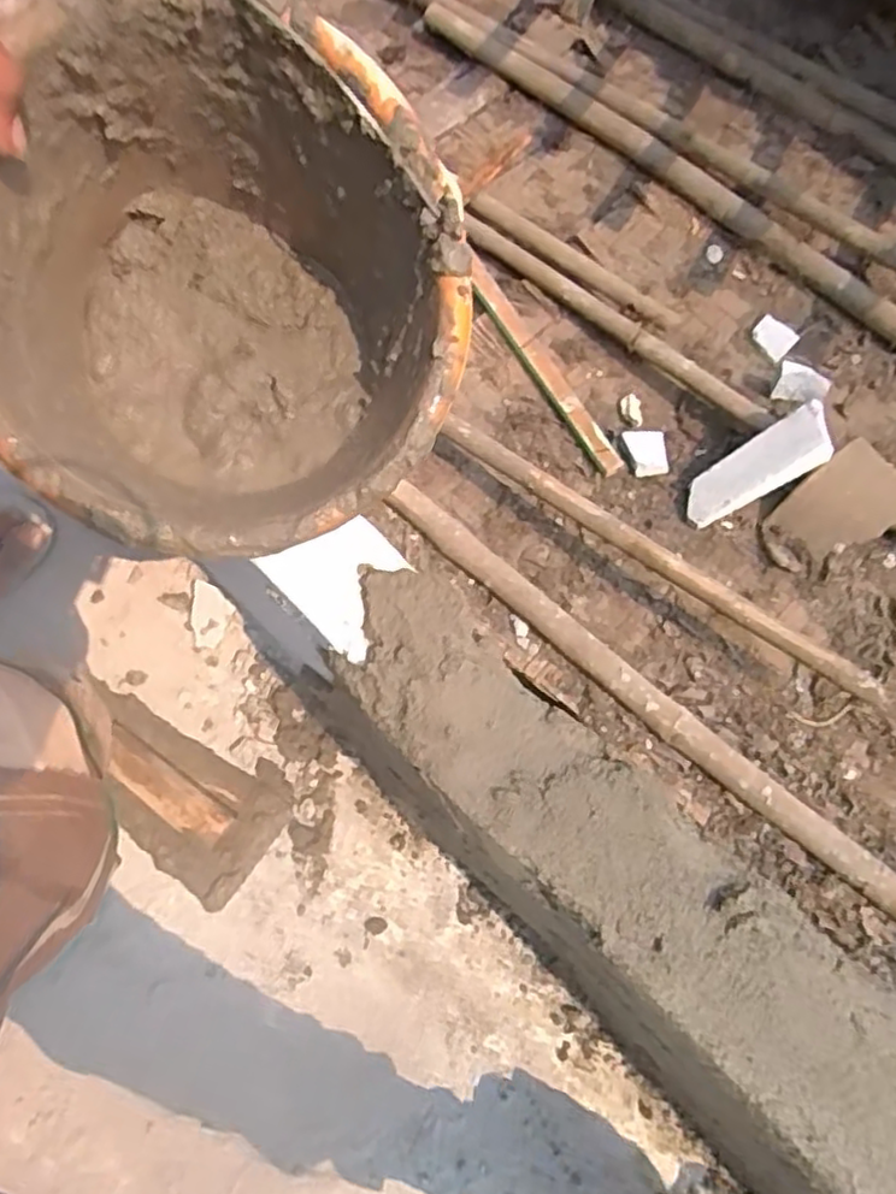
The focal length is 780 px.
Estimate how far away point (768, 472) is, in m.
1.27
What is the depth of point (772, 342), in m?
1.46
